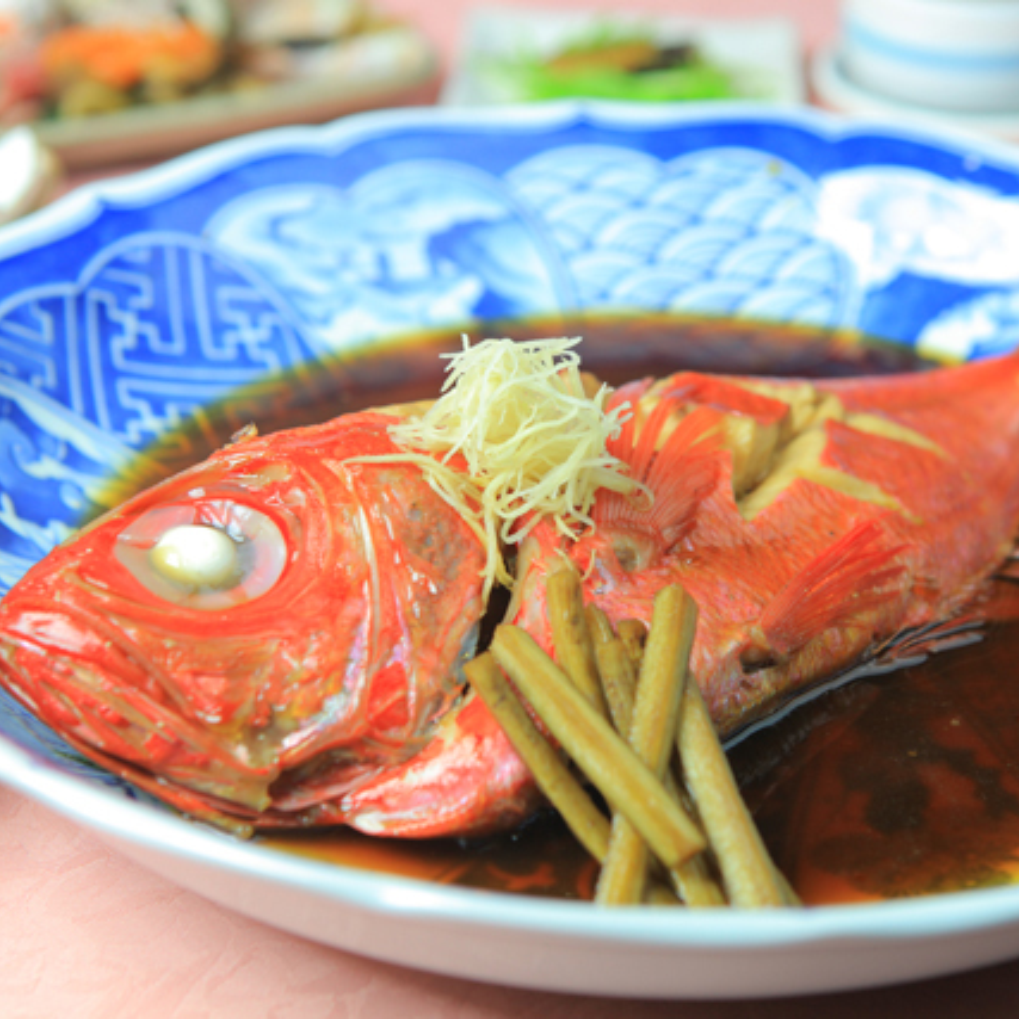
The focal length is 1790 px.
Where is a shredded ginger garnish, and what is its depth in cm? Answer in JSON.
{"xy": [516, 442], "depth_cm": 38.3}
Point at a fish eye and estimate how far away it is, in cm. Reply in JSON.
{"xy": [204, 552], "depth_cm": 35.9}
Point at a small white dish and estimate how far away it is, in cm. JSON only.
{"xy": [993, 125], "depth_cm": 66.8}
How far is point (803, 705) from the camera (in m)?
0.42
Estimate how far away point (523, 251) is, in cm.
56.8
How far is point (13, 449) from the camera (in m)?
0.46
